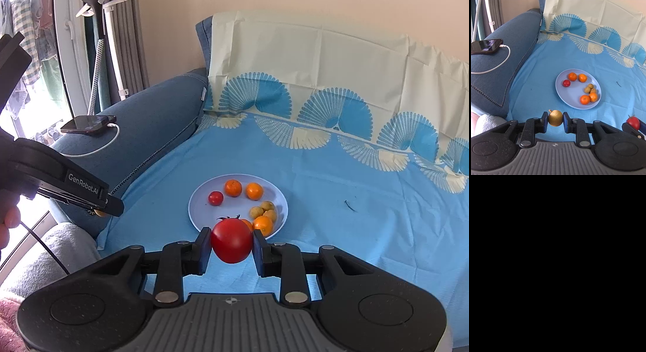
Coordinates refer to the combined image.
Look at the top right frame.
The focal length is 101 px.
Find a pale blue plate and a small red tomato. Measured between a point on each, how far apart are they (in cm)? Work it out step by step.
Pale blue plate: pixel (558, 86), depth ≈ 39.0 cm
Small red tomato: pixel (566, 83), depth ≈ 38.7 cm
Difference in the image plane ≈ 3.3 cm
Depth difference = 39.0 - 38.7 = 0.3 cm
Straight-line distance = √(difference in the image plane² + depth difference²) = √(3.3² + 0.3²) = 3.3 cm
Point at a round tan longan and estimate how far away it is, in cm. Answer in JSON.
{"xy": [555, 118], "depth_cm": 12.6}
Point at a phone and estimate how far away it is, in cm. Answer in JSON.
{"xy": [483, 46], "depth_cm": 24.8}
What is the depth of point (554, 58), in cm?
48.6
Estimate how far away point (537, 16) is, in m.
0.507
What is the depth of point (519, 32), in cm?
37.0
